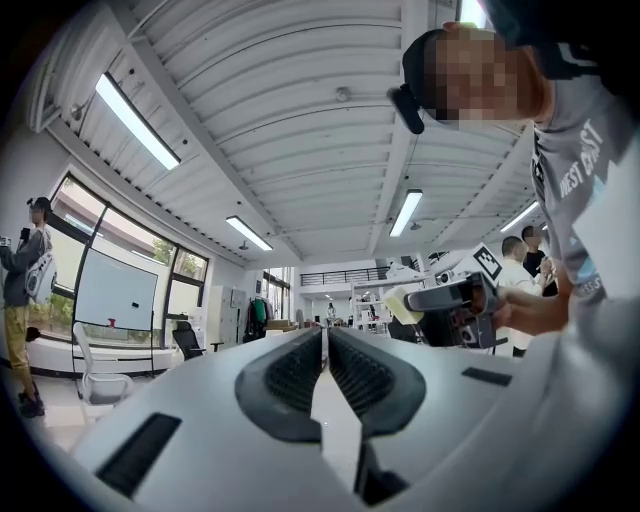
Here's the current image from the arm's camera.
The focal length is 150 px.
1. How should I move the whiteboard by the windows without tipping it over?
Slowly, holding its frame
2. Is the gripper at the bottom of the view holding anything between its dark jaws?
No, there doesn't seem to be anything between its jaws.
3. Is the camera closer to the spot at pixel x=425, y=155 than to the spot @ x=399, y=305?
no
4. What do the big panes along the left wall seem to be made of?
They seem to be made of clear glass.
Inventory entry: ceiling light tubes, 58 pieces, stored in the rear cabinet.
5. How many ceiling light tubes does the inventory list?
The inventory lists 58 pieces.
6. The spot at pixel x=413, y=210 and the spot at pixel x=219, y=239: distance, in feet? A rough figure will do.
around 13 ft
